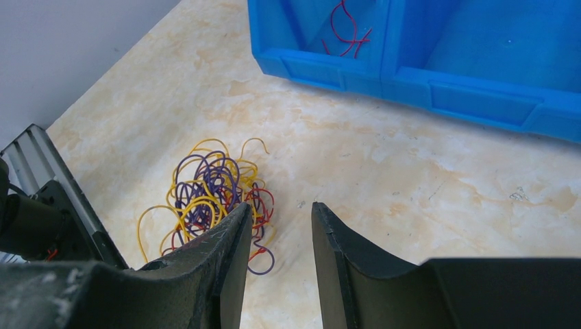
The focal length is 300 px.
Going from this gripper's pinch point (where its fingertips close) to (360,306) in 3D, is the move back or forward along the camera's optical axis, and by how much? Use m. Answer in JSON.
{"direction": "back", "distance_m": 0.092}

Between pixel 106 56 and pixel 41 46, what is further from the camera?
pixel 106 56

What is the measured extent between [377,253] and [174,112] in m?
0.404

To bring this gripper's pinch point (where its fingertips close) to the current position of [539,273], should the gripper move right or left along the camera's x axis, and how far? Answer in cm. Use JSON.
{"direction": "right", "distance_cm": 3.2}

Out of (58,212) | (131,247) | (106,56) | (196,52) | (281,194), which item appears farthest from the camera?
(106,56)

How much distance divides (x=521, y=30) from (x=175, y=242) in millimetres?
409

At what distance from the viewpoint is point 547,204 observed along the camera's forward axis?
0.693ft

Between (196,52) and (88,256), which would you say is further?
(196,52)

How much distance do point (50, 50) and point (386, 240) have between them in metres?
0.649

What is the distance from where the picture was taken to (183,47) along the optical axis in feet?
1.651

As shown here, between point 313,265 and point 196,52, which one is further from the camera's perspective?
point 196,52

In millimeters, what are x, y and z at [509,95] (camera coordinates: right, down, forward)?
(152, -49, 204)

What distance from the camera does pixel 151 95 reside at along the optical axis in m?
0.466

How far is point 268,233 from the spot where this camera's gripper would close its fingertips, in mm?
137

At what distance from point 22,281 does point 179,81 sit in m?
0.472

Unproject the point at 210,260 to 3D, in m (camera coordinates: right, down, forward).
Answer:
(-0.021, 0.024, 0.077)

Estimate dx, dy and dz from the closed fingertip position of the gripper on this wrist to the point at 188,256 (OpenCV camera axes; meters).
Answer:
(-0.024, 0.004, -0.068)

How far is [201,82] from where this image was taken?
1.428ft

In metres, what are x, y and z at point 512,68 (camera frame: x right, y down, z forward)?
(0.203, -0.090, 0.269)

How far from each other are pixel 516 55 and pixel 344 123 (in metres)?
0.170

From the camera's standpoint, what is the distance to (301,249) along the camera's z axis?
26.0cm

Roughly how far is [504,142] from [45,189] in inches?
22.29

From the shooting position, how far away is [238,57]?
1.424ft

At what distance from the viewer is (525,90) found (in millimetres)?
200

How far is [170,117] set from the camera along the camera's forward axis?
0.420 meters

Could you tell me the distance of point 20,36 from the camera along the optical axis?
0.497 m

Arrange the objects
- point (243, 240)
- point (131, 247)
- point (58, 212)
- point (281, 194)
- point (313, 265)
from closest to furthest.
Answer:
1. point (243, 240)
2. point (313, 265)
3. point (281, 194)
4. point (131, 247)
5. point (58, 212)
